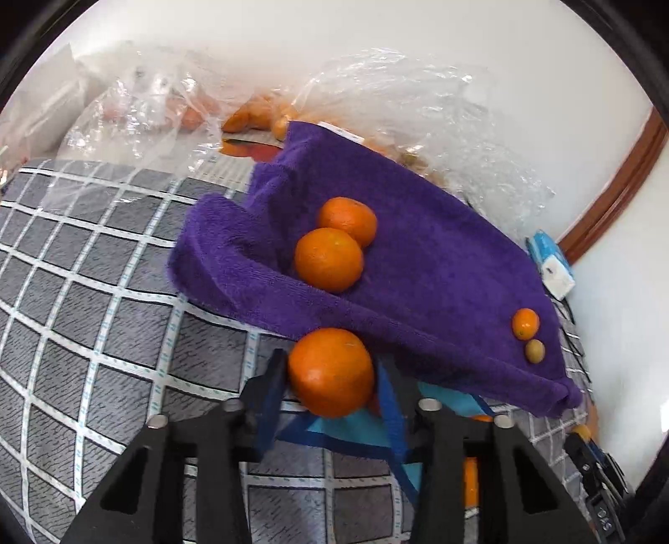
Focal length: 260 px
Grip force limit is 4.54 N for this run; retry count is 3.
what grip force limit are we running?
4.54 N
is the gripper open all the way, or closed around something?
It looks closed around an orange.
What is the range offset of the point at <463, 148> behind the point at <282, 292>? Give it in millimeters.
Roughly 185 mm
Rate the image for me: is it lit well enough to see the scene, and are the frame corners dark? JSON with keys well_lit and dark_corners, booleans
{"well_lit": true, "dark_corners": true}
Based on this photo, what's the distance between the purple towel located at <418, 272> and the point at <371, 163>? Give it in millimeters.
Roughly 126 mm
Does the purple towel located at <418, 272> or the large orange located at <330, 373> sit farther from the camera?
The purple towel
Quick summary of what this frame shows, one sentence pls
A wrist-type camera view of a black gripper at an orange, with more fruit on a purple towel, a grey and white checked cloth underneath and clear plastic bags behind.
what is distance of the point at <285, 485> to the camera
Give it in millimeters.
Roughly 92 mm
